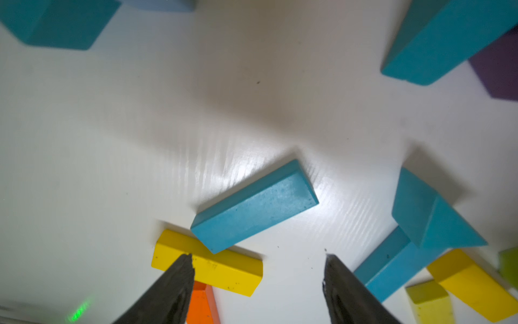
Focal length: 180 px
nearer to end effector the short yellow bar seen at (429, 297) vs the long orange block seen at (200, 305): The long orange block.
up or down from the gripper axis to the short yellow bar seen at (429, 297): Down.
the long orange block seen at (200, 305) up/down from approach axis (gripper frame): 10.2 centimeters down.
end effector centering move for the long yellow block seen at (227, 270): 2.5 centimeters to the left and 5.3 centimeters down.
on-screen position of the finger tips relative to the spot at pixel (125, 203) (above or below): Below.
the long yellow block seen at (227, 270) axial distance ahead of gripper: 3.2 centimeters.
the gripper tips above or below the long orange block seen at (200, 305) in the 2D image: Above.
